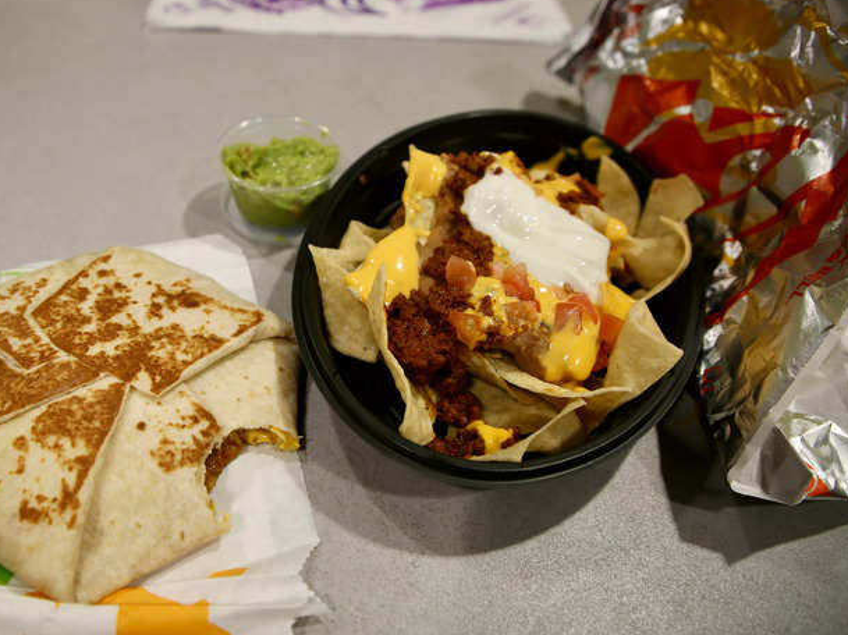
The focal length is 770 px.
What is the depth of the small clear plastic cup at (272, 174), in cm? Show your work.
Endpoints: (219, 159), (340, 159)
Actual size: about 6.6 cm
Apparent size = 340 - 219 = 121 px
Depth = focal length * actual size / apparent size = 770 * 6.6 / 121 = 42.0 cm
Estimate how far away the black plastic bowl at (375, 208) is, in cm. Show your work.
Endpoints: (291, 298), (704, 298)
Actual size: about 19.1 cm
Apparent size = 704 - 291 = 413 px
Depth = focal length * actual size / apparent size = 770 * 19.1 / 413 = 35.6 cm
